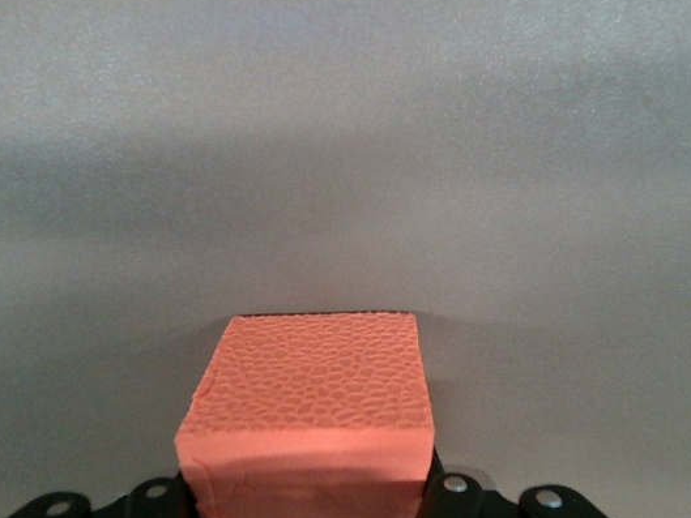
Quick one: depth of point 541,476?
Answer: about 17.6 cm
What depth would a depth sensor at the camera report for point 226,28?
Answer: about 13.3 cm
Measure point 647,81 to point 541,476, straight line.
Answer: about 13.2 cm
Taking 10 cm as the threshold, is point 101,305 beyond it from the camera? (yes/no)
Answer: yes
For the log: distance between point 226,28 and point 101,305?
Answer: about 9.3 cm
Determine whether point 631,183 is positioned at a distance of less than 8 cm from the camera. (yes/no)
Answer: no
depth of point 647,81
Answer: about 13.5 cm
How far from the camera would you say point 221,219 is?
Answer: about 15.1 cm
